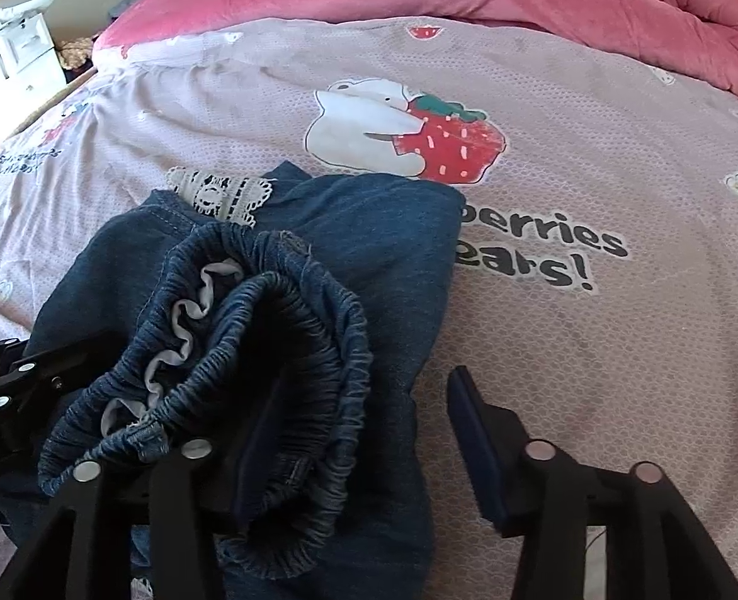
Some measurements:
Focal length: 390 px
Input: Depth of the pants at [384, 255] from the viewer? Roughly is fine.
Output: 145 millimetres
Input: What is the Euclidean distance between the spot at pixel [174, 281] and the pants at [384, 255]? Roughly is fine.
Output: 77 millimetres
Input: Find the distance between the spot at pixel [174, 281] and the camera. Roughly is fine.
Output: 96 millimetres
